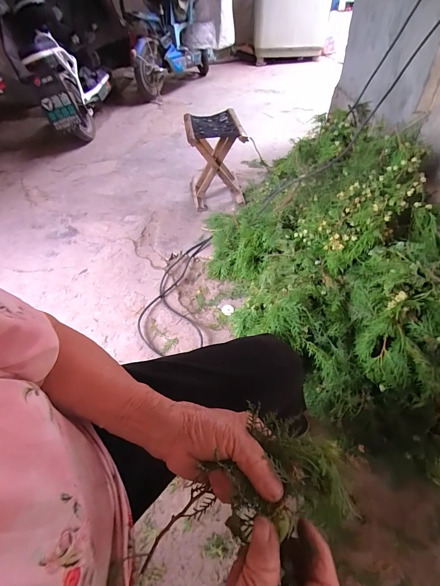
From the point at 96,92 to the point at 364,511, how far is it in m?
2.432

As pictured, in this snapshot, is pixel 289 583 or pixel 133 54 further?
pixel 133 54

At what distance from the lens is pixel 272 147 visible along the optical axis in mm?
1675

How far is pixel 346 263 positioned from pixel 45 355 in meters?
0.760

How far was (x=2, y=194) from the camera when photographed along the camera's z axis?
1.458 metres

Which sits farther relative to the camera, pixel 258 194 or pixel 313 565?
pixel 258 194

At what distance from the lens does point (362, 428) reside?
69.7cm

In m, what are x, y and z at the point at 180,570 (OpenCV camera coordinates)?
(-0.077, 0.536, 0.551)

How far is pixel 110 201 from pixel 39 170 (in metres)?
0.569

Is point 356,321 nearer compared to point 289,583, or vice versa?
point 289,583

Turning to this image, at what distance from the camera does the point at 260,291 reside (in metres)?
0.918

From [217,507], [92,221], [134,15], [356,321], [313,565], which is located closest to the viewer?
[313,565]

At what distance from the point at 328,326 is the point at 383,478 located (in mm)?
354

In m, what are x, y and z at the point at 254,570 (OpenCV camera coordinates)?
(0.023, 0.183, 0.188)

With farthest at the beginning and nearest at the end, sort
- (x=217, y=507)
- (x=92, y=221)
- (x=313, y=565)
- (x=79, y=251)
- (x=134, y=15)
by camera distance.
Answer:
1. (x=134, y=15)
2. (x=92, y=221)
3. (x=79, y=251)
4. (x=217, y=507)
5. (x=313, y=565)

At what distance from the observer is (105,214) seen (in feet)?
4.302

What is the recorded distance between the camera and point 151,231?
1.217 m

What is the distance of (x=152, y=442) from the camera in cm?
26.7

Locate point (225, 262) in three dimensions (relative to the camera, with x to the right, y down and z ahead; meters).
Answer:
(0.021, -0.117, 1.107)

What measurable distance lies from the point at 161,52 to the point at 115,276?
2.114m

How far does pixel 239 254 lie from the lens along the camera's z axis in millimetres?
1082

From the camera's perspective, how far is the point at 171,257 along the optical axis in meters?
1.125

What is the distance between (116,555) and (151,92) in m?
2.736
